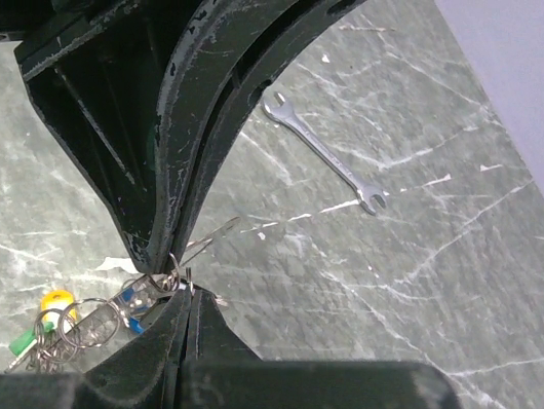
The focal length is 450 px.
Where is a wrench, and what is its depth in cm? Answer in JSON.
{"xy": [281, 113], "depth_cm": 47.0}
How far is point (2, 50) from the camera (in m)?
0.379
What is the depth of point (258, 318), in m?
0.383
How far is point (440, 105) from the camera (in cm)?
58.5
